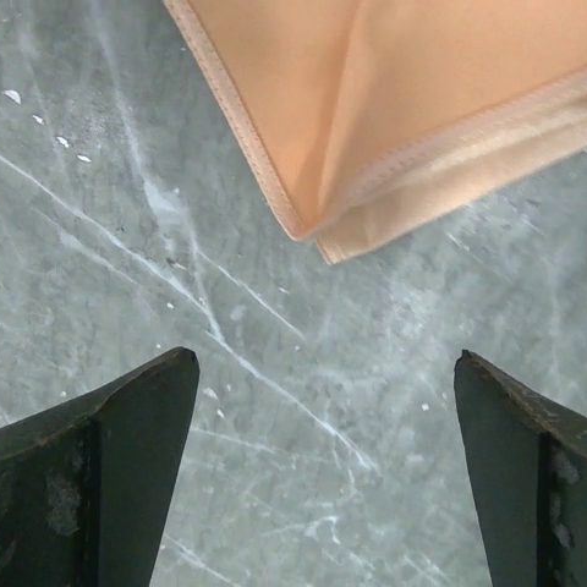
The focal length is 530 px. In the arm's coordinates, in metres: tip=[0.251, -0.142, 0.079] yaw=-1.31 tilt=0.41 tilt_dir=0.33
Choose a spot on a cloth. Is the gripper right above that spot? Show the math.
Cloth: pixel (401, 103)
Spot straight below the gripper: (335, 265)
Gap right in the picture ≈ 0.022 m
Gap up in the picture ≈ 0.060 m
Picture right, in the arm's axes = (cos(yaw), sin(yaw)) = (cos(-1.31), sin(-1.31)) = (0.258, -0.966)
Picture up, in the arm's axes = (-sin(yaw), cos(yaw)) = (0.966, 0.258)
Move = gap right * picture right + gap up * picture up = 0.022 * (0.258, -0.966) + 0.060 * (0.966, 0.258) = (0.064, -0.006) m
New position = tip + move = (0.251, -0.142) + (0.064, -0.006) = (0.315, -0.148) m
Length of the move = sqrt(0.064^2 + (-0.006)^2) = 0.064 m
Lined up (within 0.02 m)? 0.064 >= 0.02, so no
